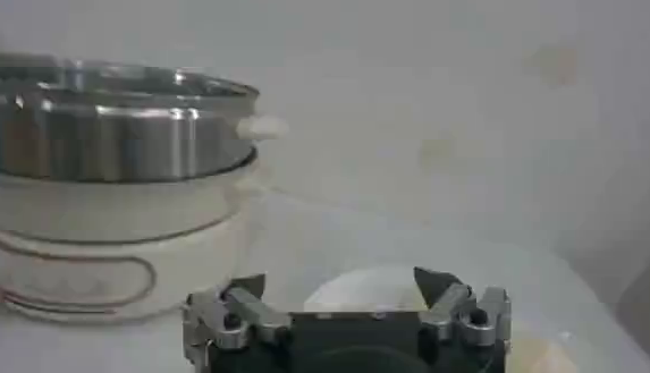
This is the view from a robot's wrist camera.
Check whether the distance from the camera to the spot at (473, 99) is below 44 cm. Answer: No
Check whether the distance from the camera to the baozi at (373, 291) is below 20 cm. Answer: No
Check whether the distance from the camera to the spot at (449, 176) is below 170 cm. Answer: Yes
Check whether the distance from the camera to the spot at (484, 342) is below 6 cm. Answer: No
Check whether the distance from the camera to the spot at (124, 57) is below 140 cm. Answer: Yes
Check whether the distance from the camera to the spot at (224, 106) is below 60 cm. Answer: Yes
